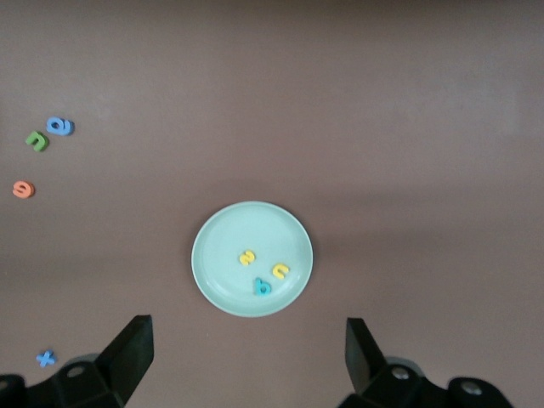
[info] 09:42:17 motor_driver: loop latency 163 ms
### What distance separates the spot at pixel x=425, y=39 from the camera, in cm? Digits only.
52

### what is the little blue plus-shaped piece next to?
the left gripper finger

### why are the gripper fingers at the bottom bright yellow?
they're black, not yellow

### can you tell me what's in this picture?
a round plate with a few small colorful letters on it sits on a brownish surface, with more small pieces off to the left and two black gripper fingers at the bottom.

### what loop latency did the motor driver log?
it logged a loop latency of 163 ms.

